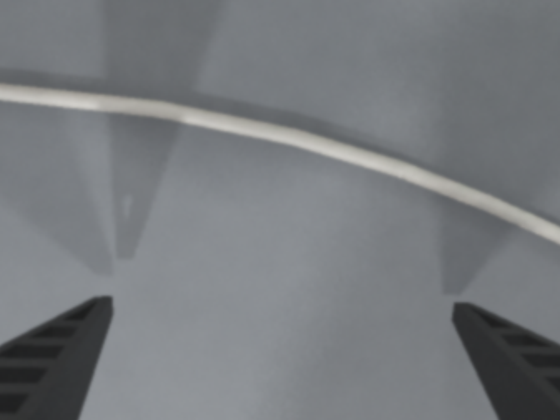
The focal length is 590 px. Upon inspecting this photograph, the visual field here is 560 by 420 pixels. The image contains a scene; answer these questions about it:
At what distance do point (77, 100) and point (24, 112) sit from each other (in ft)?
0.052

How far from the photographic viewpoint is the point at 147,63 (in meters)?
0.141

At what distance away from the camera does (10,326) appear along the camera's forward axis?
164 mm

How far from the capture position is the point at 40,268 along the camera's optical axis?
158 millimetres

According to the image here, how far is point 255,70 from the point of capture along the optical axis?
14.2cm

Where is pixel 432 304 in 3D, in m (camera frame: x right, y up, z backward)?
(0.041, -0.025, -0.163)

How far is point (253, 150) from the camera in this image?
0.148 metres

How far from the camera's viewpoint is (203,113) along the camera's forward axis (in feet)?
0.465

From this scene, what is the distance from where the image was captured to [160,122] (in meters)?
0.145

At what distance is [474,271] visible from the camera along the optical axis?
0.160m

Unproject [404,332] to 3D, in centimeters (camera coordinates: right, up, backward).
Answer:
(3.4, -3.3, -16.6)

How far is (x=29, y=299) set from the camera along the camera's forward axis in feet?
0.528

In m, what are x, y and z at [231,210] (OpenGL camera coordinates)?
(-0.013, 0.000, -0.153)
